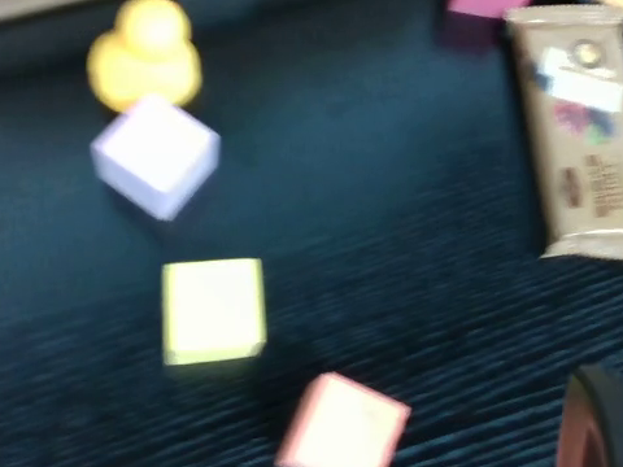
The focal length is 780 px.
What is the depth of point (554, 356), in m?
0.37
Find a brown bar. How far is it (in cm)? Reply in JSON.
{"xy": [589, 131], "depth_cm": 39.3}
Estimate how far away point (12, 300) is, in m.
0.34
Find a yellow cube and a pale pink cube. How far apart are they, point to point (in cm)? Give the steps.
Yellow cube: at (212, 309), depth ≈ 32.0 cm
Pale pink cube: at (343, 432), depth ≈ 30.6 cm
Gap across the image ≈ 7.1 cm
Depth gap = 32.0 − 30.6 = 1.4 cm
Distance = √(gap across the image² + depth gap²) = √(7.1² + 1.4²) = 7.2 cm
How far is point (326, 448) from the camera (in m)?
0.30
